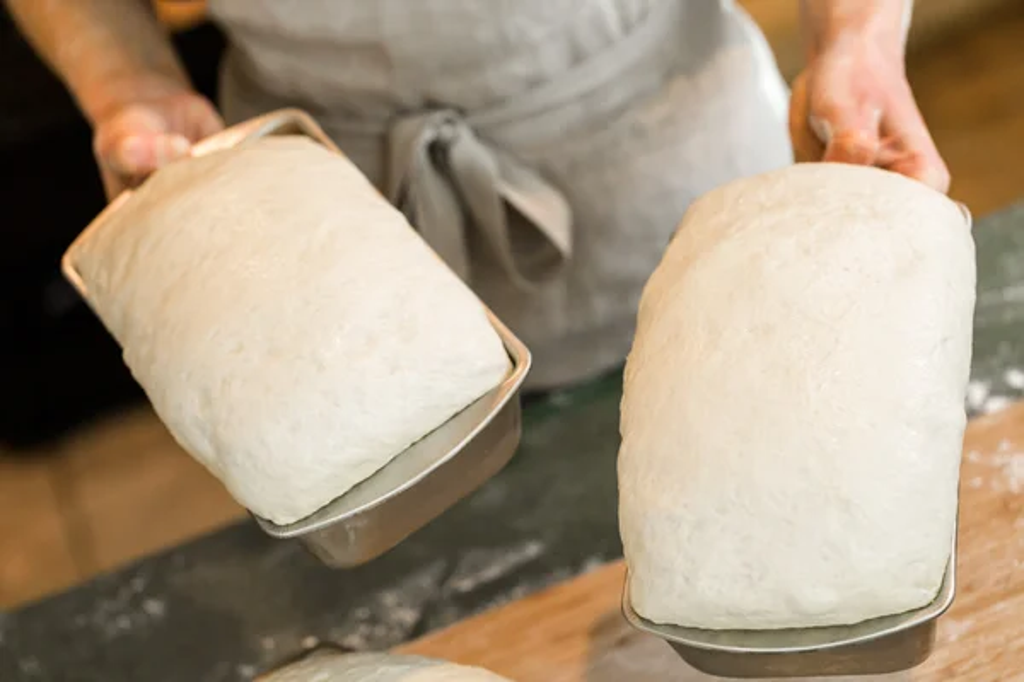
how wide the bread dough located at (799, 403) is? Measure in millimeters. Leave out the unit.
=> 144
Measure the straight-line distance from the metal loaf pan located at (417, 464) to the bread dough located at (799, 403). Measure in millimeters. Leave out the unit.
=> 177
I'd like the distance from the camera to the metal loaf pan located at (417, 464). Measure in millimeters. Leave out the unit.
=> 746
